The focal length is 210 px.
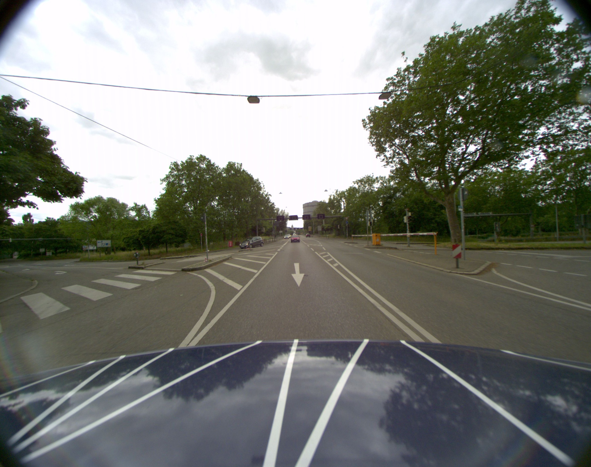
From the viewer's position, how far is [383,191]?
121 ft

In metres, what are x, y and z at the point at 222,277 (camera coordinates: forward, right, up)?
(8.73, -3.11, -1.74)

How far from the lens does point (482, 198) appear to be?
44.0 meters

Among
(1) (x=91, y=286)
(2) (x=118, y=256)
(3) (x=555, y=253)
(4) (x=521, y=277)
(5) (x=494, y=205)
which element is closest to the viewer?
(4) (x=521, y=277)

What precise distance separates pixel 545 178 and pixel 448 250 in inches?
1427

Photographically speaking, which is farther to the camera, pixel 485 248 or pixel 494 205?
pixel 494 205

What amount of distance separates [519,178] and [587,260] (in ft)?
139

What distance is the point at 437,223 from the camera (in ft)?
102

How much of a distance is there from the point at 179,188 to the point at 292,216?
23.4 m

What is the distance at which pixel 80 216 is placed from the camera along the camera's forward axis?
153ft

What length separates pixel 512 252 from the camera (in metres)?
13.2

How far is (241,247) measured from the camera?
95.9 feet

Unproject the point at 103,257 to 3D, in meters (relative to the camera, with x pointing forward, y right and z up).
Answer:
(42.85, -39.86, -4.51)

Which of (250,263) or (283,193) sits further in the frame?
(283,193)

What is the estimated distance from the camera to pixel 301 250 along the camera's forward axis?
19669 mm

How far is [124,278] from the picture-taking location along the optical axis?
1048 cm

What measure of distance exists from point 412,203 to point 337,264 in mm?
26955

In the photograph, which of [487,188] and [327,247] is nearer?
[327,247]

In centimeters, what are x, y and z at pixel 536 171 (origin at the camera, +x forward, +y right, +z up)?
(3550, 4108, 1098)

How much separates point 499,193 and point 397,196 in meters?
26.1

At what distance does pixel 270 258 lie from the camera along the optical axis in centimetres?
1480

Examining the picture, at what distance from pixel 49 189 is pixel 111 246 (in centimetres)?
4745

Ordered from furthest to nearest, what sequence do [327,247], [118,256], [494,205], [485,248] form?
[494,205], [118,256], [327,247], [485,248]
